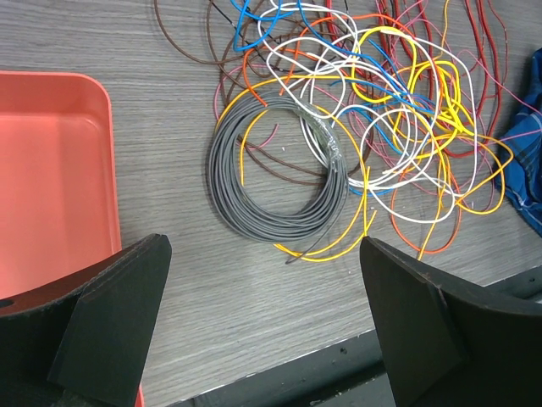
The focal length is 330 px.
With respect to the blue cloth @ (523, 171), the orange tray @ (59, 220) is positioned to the left in the frame.
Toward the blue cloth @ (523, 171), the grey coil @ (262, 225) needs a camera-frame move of 31.1cm right, 5.6cm up and 14.3cm forward.
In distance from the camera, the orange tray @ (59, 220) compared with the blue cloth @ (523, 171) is closer.
